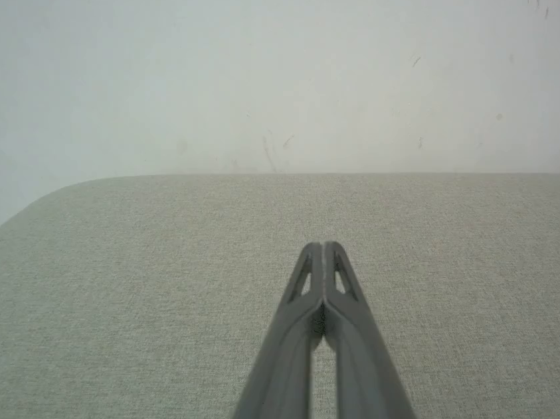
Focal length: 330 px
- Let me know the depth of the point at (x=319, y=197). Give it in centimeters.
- 35.6 cm
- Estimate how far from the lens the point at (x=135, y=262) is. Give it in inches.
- 11.8 in
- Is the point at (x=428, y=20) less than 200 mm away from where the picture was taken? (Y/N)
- N
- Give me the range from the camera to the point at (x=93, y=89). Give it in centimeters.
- 55.3 cm
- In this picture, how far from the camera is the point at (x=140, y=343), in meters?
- 0.226 m
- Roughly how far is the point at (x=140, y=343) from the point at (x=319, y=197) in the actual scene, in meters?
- 0.209 m
